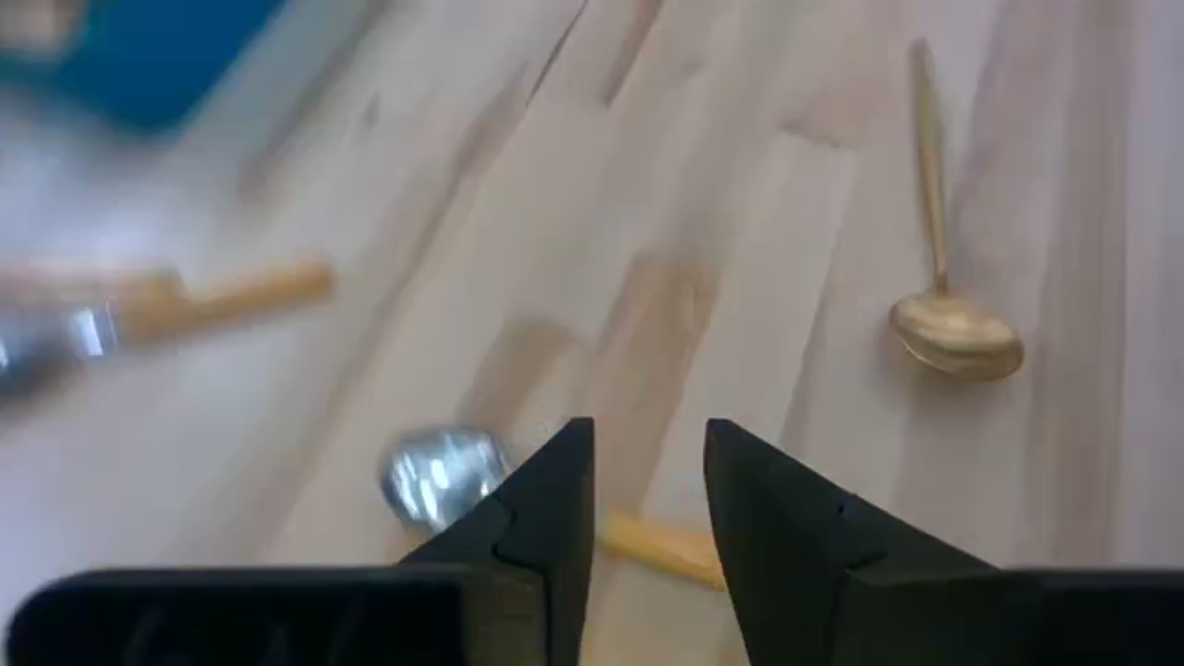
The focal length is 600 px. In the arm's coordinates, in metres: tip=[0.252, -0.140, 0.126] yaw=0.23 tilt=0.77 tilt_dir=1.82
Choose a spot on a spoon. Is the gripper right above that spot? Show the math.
Spoon: pixel (955, 335)
Going straight down, the gripper lands at: (631, 529)
Gap right in the image ≈ 0.136 m
Gap up in the image ≈ 0.075 m
Image right, in the arm's axes = (cos(yaw), sin(yaw)) = (cos(0.23), sin(0.23)) = (0.974, 0.228)
Image up, in the arm's axes = (-sin(yaw), cos(yaw)) = (-0.228, 0.974)
Move = gap right × image right + gap up × image up = 0.136 × (0.974, 0.228) + 0.075 × (-0.228, 0.974) = (0.115, 0.104) m
New position = tip + move = (0.252, -0.140) + (0.115, 0.104) = (0.367, -0.036) m
Distance to move = √(0.115² + 0.104²) = 0.155 m
Lined up (within 0.02 m)? 0.155 ≥ 0.02, so no
